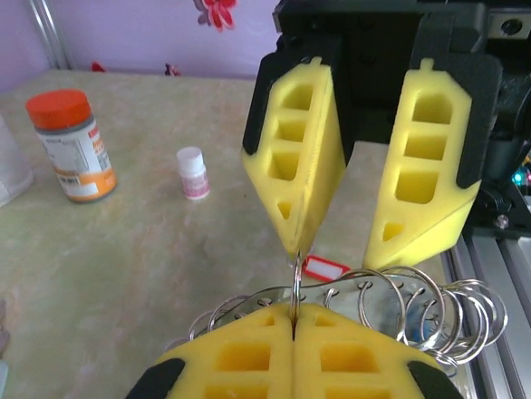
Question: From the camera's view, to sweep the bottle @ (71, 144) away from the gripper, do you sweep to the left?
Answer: yes

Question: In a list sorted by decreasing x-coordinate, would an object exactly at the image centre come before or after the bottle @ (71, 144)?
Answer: before

